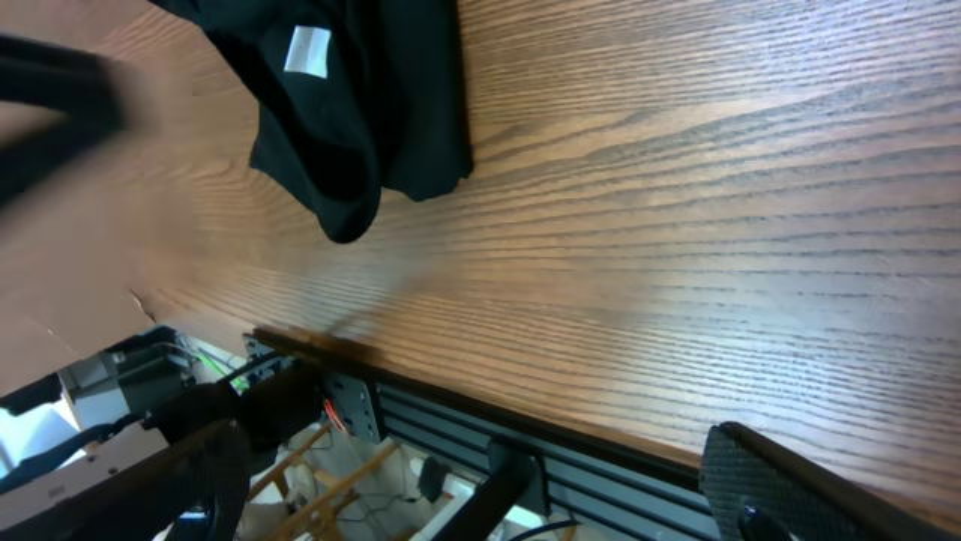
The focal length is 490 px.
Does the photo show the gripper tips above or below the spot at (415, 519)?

Above.

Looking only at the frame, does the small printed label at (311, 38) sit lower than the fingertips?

No.

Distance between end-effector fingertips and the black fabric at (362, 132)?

23.6 centimeters.

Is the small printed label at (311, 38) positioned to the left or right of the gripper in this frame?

Left.

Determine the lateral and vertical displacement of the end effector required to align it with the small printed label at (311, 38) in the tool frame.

Left by 9.8 centimeters; up by 7.6 centimeters.

